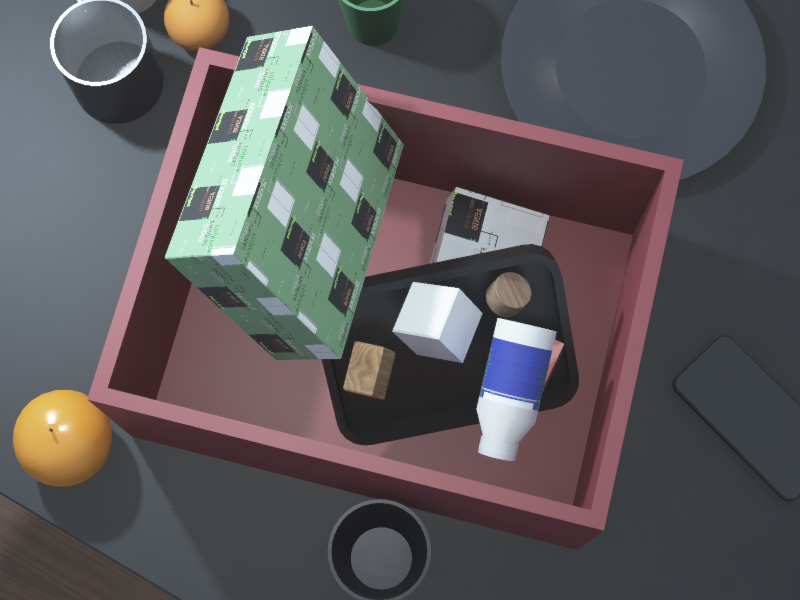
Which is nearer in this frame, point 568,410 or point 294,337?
point 294,337

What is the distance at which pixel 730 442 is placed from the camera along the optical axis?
47.08 inches

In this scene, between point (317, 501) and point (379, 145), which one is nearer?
point (379, 145)

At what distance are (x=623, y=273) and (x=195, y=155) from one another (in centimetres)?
39.5

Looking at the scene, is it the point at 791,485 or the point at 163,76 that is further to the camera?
the point at 163,76

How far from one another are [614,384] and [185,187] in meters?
0.384

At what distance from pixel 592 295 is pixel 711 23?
0.950 ft

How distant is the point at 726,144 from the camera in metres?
1.257

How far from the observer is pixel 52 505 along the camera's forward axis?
119.5cm

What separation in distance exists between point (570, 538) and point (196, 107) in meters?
0.460

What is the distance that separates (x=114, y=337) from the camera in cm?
105.8

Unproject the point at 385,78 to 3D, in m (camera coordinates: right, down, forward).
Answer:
(-0.014, -0.208, 1.296)

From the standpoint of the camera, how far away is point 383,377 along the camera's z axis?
112.0 cm

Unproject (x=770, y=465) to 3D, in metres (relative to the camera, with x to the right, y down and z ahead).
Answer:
(0.320, 0.143, 1.190)

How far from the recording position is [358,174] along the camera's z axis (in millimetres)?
1092

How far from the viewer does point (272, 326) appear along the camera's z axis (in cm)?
103.9

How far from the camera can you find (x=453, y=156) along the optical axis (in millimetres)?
1176

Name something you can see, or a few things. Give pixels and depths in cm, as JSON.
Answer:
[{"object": "plate", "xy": [638, 73], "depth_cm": 129.1}, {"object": "cylinder", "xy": [508, 294], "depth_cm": 110.1}]
